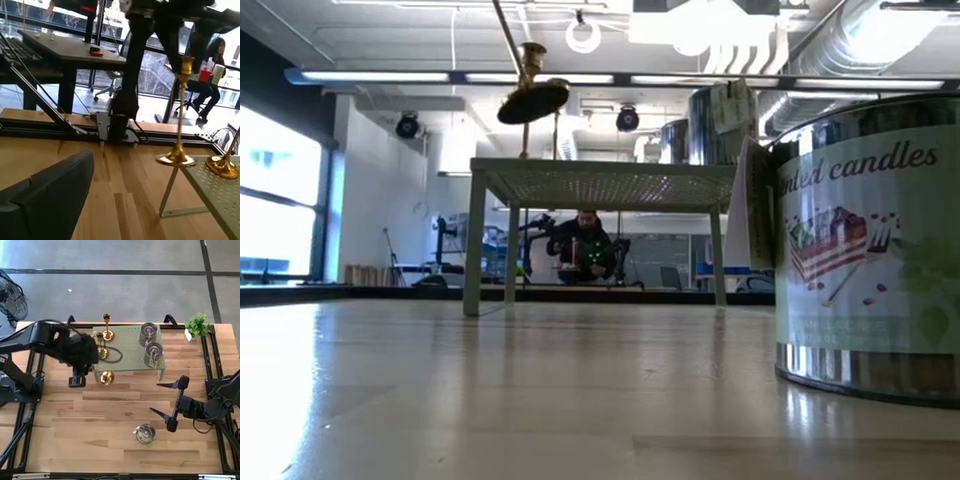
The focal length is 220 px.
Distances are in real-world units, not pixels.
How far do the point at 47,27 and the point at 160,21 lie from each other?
3.616m

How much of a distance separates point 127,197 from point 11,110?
0.527 metres

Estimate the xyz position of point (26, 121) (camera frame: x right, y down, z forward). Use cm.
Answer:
(-28.4, 0.3, 72.3)

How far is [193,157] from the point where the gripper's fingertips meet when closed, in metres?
0.345

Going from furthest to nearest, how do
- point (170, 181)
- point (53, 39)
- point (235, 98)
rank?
1. point (235, 98)
2. point (53, 39)
3. point (170, 181)

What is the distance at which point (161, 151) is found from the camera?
2.358ft

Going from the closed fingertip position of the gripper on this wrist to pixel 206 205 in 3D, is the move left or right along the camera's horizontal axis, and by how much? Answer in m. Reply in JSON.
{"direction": "right", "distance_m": 0.104}

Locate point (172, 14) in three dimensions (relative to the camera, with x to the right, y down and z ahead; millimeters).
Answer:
(74, -150, 296)

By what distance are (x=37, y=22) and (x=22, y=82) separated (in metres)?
3.313

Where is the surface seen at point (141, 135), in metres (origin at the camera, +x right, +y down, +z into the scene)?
(0.080, 0.056, 0.772)

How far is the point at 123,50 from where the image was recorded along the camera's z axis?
3.355 metres

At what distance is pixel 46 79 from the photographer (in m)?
1.085

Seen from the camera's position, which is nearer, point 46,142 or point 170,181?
point 170,181

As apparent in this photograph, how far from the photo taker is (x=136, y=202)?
0.498 meters

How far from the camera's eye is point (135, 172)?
59.7 cm

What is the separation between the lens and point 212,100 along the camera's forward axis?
3.116 metres

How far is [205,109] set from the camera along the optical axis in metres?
3.296

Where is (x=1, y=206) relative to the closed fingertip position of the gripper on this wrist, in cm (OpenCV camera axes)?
(-5.9, 0.4, -4.5)

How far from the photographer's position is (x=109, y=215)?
1.492ft

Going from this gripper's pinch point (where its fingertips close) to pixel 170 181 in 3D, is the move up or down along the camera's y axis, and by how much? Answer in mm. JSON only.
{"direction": "down", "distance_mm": 107}

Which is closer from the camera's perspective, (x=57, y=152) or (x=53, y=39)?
(x=57, y=152)

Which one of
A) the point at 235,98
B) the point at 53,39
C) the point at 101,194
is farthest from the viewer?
the point at 235,98

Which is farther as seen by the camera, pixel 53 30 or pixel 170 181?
pixel 53 30

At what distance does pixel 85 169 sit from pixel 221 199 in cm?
29.7

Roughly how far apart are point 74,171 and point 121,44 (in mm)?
3576

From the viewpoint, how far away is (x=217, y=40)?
115.36 inches

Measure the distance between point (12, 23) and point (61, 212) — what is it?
4.019 m
